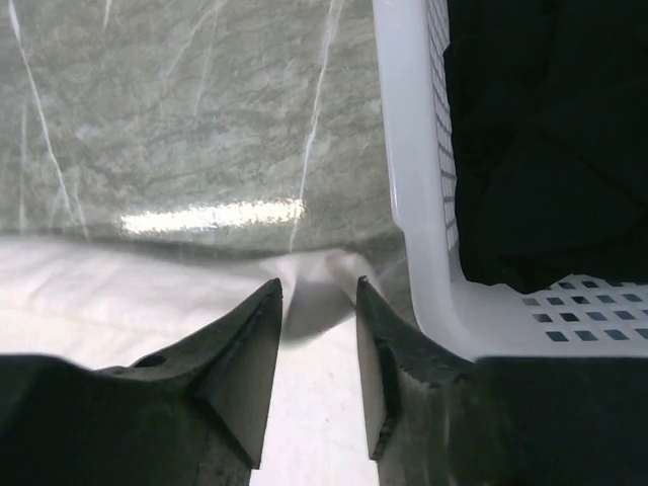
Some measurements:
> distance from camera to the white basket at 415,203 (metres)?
0.139 m
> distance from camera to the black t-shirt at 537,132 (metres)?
0.179 m
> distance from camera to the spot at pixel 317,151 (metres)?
0.246 m
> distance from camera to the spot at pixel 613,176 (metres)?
0.167 m
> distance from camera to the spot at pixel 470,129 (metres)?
0.194 m
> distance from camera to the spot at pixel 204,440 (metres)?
0.066 m
